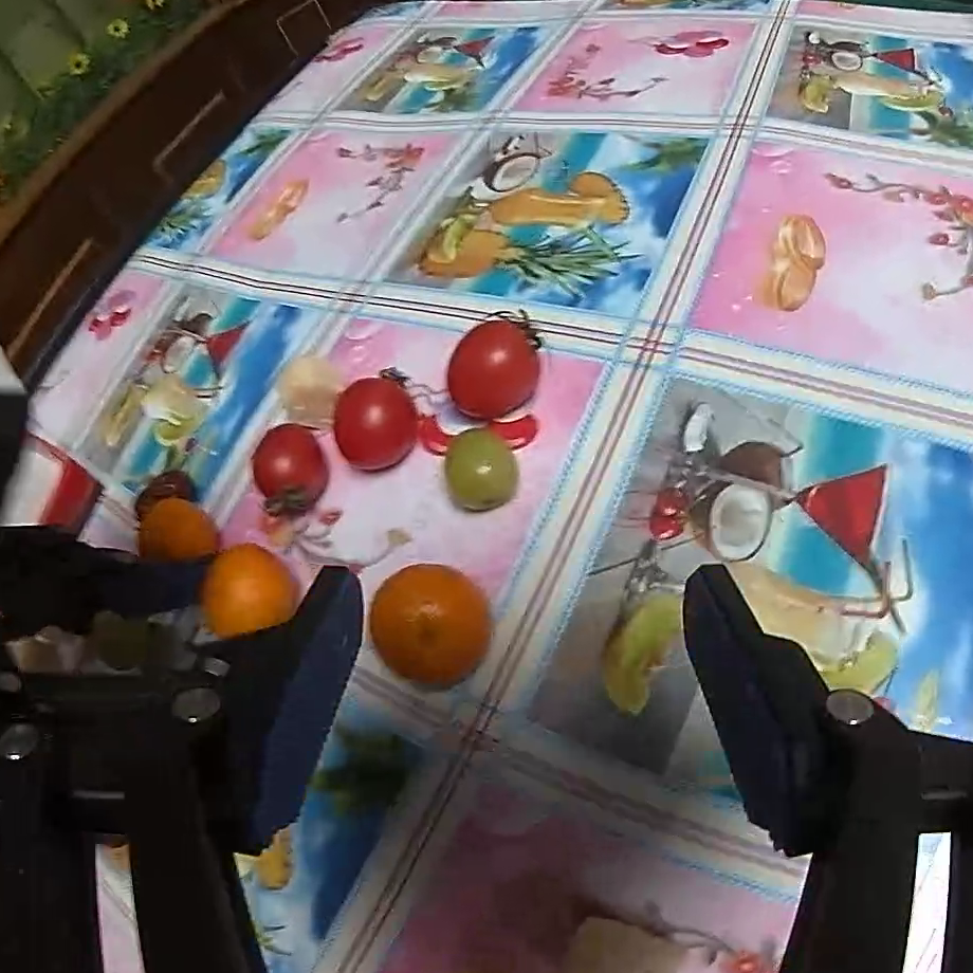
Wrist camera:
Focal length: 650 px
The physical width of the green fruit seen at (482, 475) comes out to 2 centimeters.
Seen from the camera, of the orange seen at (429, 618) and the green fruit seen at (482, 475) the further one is the green fruit.
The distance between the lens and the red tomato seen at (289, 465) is 22 centimeters.
